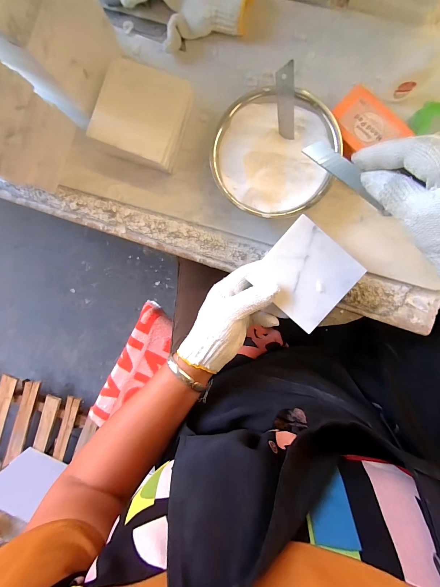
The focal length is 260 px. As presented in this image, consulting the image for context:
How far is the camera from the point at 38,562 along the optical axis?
0.181 meters

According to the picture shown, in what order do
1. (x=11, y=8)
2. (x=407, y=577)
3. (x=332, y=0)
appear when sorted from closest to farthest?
(x=407, y=577) → (x=11, y=8) → (x=332, y=0)

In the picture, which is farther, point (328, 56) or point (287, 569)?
point (328, 56)

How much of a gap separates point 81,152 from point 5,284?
1.339 metres

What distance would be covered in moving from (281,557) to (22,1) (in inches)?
17.95

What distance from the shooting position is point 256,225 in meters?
0.361

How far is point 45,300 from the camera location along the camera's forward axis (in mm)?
1329

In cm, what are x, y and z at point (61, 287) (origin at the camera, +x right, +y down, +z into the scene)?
(-77.6, -2.7, 129.7)

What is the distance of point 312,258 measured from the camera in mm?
308

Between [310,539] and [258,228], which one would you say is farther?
[258,228]

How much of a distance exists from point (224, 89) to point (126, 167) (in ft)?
0.549

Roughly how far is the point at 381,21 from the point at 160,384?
20.95 inches

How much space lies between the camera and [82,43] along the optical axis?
0.969 ft

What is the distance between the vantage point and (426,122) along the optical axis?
0.308 metres

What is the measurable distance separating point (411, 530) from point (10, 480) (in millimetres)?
1393

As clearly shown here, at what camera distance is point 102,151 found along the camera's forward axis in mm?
358

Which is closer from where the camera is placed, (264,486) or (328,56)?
(264,486)

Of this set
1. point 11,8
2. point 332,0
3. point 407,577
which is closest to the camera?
point 407,577

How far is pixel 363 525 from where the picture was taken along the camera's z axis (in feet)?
0.543

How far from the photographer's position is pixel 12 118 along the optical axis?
0.272 metres

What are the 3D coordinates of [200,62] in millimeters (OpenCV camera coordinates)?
(-26, -308, 353)

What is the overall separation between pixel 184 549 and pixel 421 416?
0.385 metres

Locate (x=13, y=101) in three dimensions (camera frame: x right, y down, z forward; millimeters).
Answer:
(-208, -193, 267)
